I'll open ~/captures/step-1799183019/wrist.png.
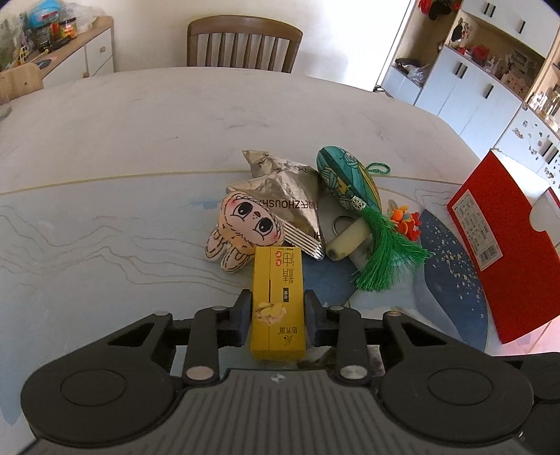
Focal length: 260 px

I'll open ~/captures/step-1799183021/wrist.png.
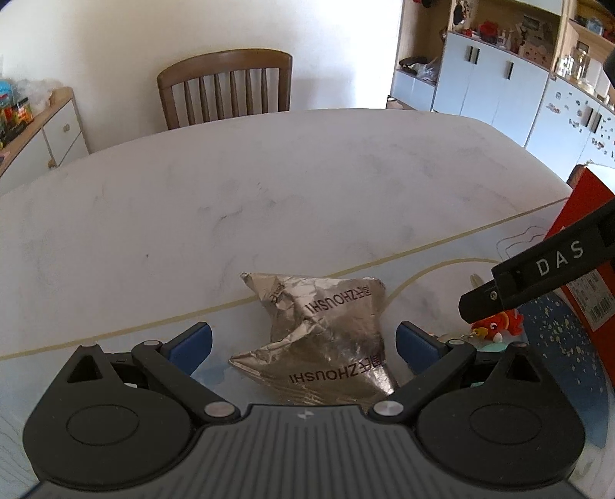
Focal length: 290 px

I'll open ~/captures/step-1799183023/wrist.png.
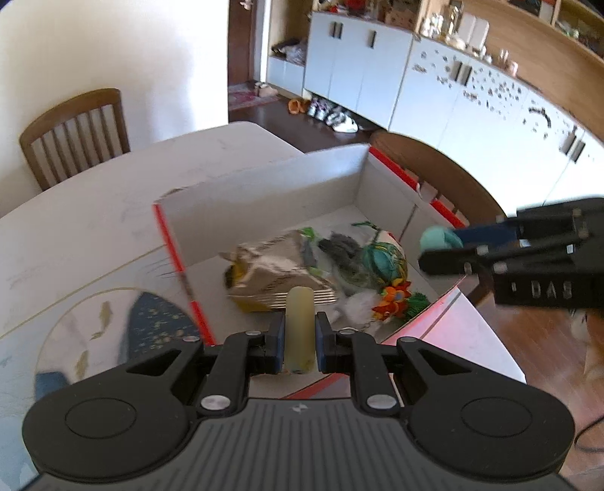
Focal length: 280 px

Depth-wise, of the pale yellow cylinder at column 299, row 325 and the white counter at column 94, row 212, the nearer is the pale yellow cylinder.
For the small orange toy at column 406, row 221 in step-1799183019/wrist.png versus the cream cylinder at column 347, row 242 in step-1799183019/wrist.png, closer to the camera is the cream cylinder.
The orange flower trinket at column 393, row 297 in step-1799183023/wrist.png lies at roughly 271 mm from the camera.
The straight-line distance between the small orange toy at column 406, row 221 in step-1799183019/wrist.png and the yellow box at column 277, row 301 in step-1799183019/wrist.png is 177 mm.
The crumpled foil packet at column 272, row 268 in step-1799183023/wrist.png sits 230 mm from the camera.
